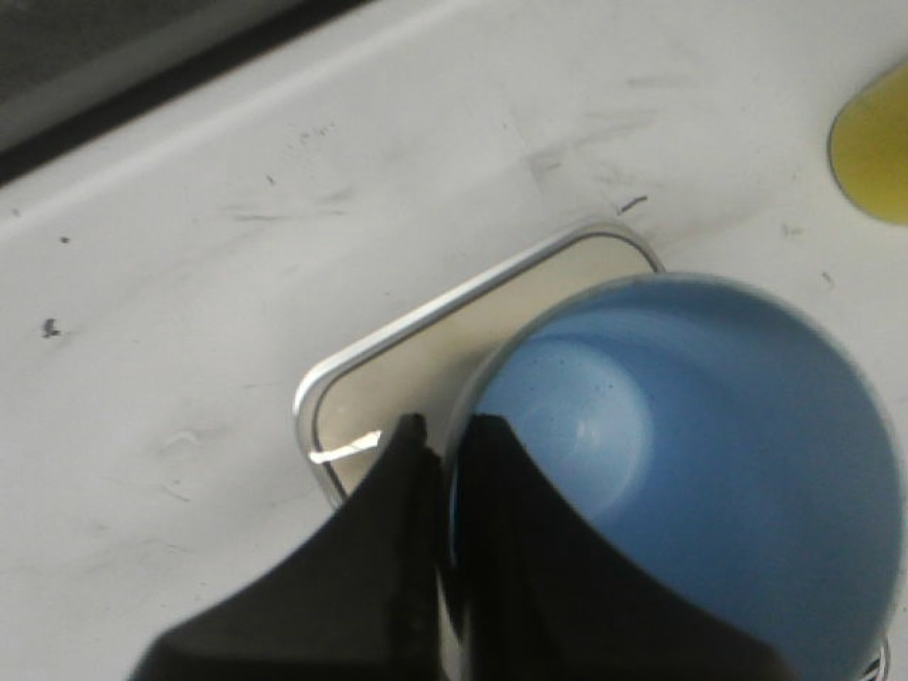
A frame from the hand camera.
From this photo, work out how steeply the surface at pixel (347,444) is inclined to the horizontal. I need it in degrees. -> 6
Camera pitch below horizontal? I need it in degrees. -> 82
